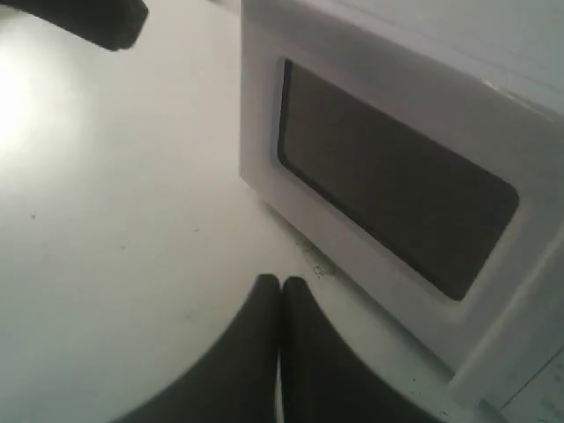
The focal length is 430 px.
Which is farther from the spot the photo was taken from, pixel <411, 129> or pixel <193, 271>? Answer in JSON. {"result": "pixel <193, 271>"}
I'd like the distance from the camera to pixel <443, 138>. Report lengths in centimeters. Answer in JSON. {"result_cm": 27.2}
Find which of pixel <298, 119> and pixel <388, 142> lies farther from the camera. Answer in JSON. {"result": "pixel <298, 119>"}
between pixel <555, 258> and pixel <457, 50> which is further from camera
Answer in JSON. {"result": "pixel <457, 50>"}
